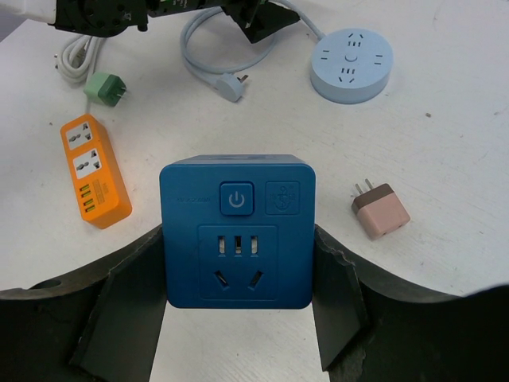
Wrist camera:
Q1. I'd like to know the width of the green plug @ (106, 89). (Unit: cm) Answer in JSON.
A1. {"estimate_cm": 5.3}

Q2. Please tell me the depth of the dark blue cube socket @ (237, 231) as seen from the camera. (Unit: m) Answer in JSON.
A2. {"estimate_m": 0.118}

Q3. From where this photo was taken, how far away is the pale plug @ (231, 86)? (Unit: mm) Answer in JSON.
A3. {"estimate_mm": 401}

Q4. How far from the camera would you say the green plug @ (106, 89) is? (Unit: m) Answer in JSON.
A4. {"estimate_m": 0.445}

